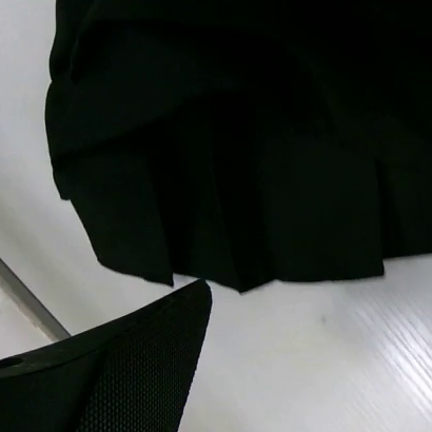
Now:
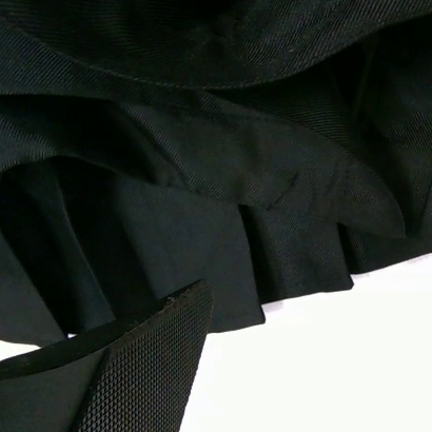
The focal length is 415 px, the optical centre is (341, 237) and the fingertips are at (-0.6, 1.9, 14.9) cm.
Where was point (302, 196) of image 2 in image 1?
out of view
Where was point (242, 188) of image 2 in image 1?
[386, 147]
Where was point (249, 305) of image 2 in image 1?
[371, 258]
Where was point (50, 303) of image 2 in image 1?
[168, 239]
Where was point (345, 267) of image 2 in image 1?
out of view
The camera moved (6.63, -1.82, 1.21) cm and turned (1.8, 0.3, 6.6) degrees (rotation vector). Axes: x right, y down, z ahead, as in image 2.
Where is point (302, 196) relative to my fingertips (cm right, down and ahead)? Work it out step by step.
Match in image 1: out of view, so can't triangulate
Depth ≈ 19.7 cm
Right of the camera = (x - centre x) * depth / focal length = (302 - 341) * 19.7 / 415 = -1.9 cm
Down from the camera = (y - centre y) * depth / focal length = (196 - 237) * 19.7 / 415 = -1.9 cm
Offset = (right, down, depth) - fingertips = (-1.9, -1.9, 19.7) - (-0.6, 1.9, 14.9) = (-1.3, -3.8, 4.8) cm
Would the fingertips close on that exact spot? no
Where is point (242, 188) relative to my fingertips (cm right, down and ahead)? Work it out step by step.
Match in image 1: (386, 147)
Lens distortion: small
Without the rotation = (386, 147) rotated by (-1.8, -0.3, -6.6) degrees = (374, 156)
Parallax in x = 374 - 242 = 132 px
Pixels from centre = 374 - 341 = 33 px
Depth = (focal length * move right - pixels from centre * move ahead) / parallax = (415 * 6.63 - 33 * 1.21) / 132 = (2751.45 - 39.93) / 132 = 2711.52 / 132 = 20.5 cm
Right of the camera = (x - centre x) * depth / focal length = (242 - 341) * 20.5 / 415 = -4.9 cm
Down from the camera = (y - centre y) * depth / focal length = (188 - 237) * 20.5 / 415 = -2.4 cm
Offset = (right, down, depth) - fingertips = (-4.9, -2.4, 20.5) - (-0.6, 1.9, 14.9) = (-4.3, -4.3, 5.6) cm
Would the fingertips close on that exact spot? no
